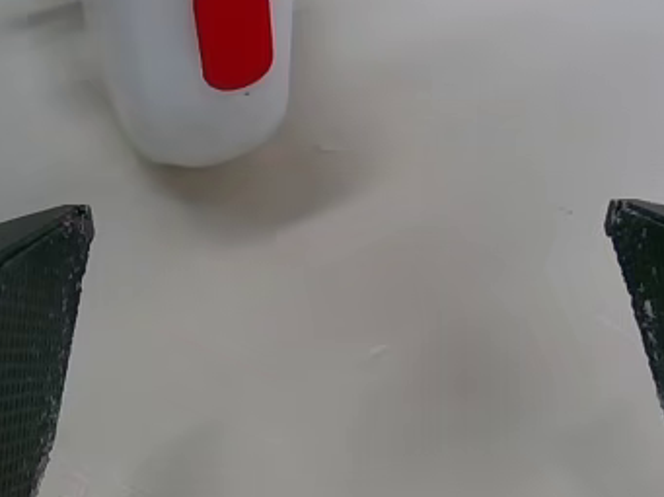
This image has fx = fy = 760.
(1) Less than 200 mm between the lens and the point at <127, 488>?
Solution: yes
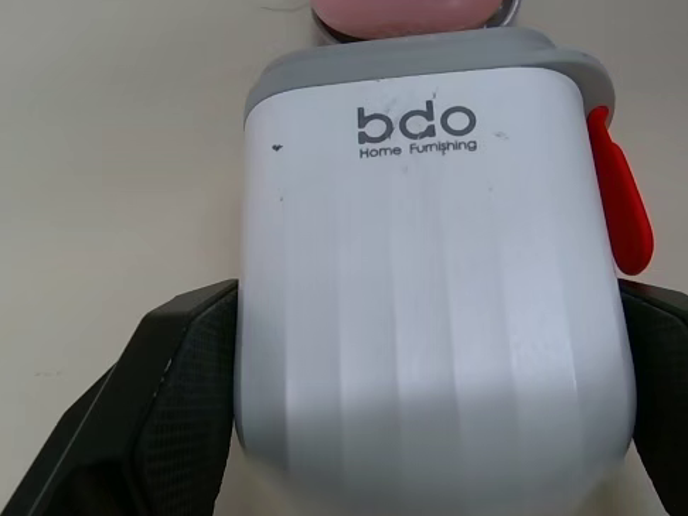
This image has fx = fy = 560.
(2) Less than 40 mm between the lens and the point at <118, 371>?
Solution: no
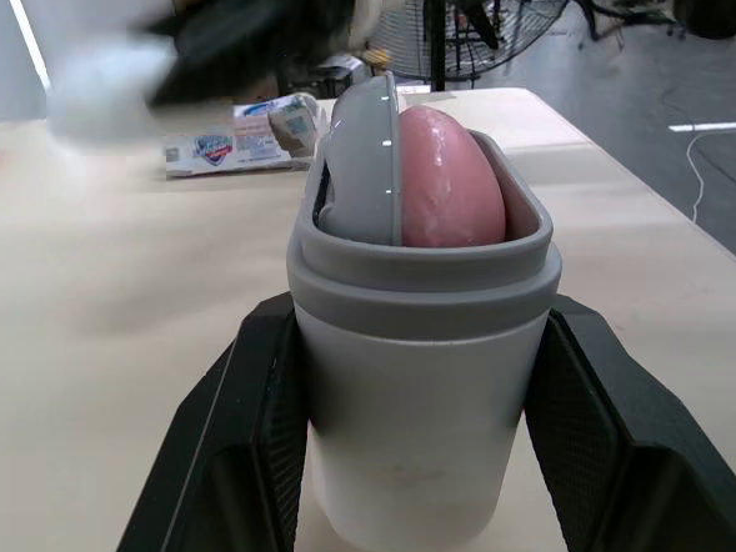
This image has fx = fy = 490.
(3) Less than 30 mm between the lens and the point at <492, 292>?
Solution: no
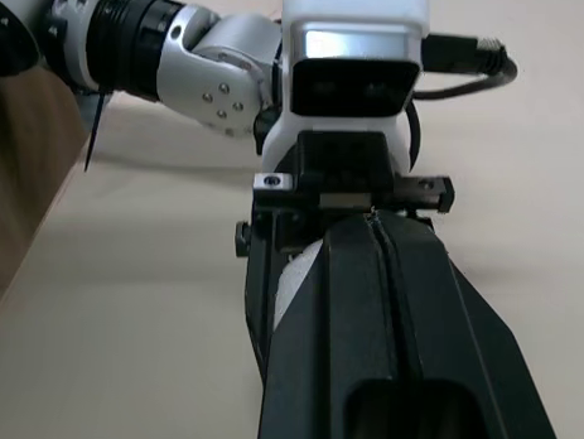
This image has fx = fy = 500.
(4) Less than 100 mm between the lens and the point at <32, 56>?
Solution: no
